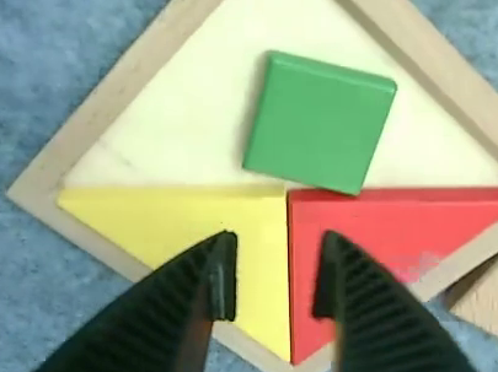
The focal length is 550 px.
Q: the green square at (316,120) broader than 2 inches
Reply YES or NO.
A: NO.
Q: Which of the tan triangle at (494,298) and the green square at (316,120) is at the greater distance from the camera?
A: The tan triangle.
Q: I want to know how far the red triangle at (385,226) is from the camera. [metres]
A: 0.164 metres.
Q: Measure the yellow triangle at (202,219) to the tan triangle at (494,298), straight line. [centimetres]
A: 9.5 centimetres.
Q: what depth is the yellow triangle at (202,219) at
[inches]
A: 6.5 inches.
